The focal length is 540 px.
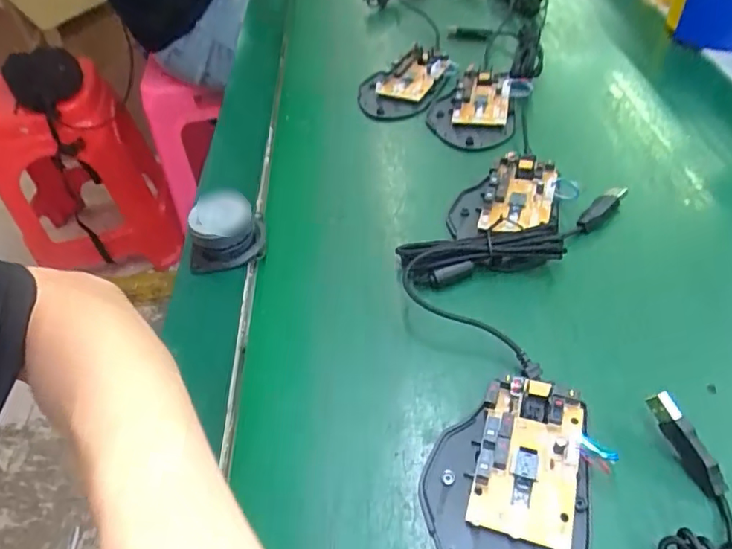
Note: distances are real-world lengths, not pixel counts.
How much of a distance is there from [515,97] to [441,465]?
324mm

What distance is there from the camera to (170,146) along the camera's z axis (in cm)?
112.1

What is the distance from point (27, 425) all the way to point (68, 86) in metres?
0.675

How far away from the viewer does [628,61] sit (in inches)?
21.30

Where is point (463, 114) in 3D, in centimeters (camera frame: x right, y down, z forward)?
(8.0, -13.1, 44.5)

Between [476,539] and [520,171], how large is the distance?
251 millimetres

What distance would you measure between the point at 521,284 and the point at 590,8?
42.0cm

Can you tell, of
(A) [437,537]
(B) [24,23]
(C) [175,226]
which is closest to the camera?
(A) [437,537]

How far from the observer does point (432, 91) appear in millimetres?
489

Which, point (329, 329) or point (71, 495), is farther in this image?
point (71, 495)

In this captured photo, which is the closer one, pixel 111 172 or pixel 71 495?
pixel 71 495

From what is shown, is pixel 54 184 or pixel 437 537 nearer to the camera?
pixel 437 537

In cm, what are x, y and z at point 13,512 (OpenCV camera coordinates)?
(-63.8, 43.1, 98.6)

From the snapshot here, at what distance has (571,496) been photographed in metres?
0.240

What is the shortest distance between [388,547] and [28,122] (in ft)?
3.651

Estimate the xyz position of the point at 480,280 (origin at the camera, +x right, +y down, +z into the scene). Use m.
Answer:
(0.071, 0.003, 0.338)

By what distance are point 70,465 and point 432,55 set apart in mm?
1006

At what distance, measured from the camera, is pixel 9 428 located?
3.566ft

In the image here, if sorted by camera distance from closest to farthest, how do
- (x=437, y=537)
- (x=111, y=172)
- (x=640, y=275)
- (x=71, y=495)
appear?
(x=437, y=537), (x=640, y=275), (x=71, y=495), (x=111, y=172)

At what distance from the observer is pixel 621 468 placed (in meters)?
0.256

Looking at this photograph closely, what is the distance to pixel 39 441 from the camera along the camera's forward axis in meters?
1.078

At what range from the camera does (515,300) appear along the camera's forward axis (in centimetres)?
33.0

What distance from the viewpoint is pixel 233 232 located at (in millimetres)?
359
